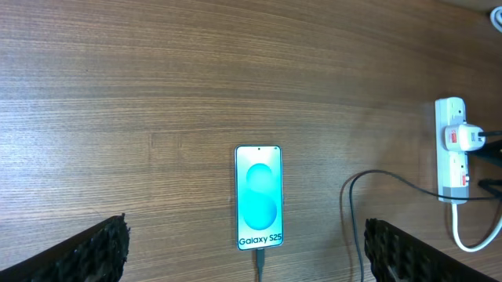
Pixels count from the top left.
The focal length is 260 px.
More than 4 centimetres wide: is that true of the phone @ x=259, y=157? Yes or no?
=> yes
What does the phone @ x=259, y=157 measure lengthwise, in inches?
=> approximately 5.7 inches
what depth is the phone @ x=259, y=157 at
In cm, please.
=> approximately 36.7 centimetres
